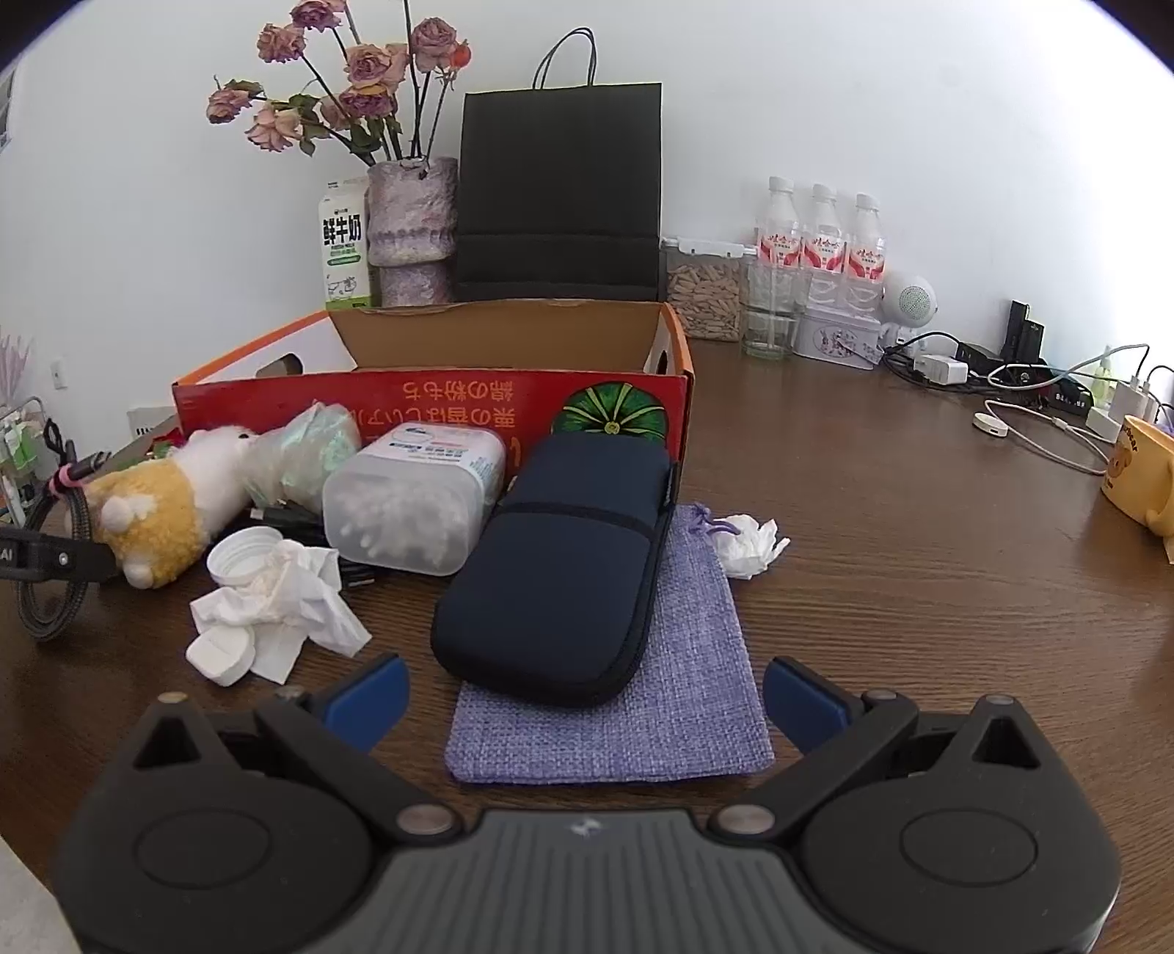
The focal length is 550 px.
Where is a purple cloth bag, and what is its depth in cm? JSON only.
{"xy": [687, 717], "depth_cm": 15.7}
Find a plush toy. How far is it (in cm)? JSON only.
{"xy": [156, 511], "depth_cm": 19.3}
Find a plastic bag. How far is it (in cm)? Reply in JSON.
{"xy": [287, 461], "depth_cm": 23.2}
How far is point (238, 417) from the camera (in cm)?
27.6
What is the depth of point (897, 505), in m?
0.300
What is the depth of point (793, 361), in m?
0.575
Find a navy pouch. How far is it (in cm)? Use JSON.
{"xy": [544, 617], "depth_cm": 17.4}
